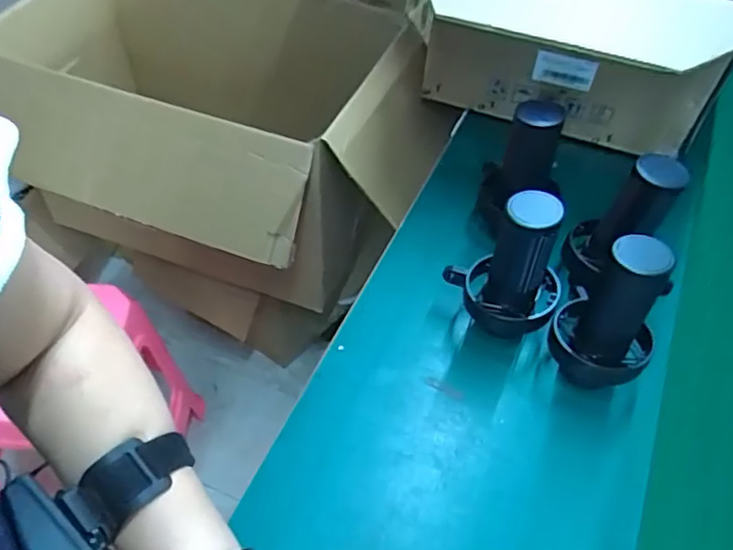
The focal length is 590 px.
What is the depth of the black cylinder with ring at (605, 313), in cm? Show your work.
Edges: (633, 234), (586, 389)
Physical span ≈ 16.1 cm
Span in the image = √((633 - 586)² + (389 - 234)²) = 162 px
Distance = focal length × physical span / span in the image = 590 × 16.1 / 162 = 58.6 cm
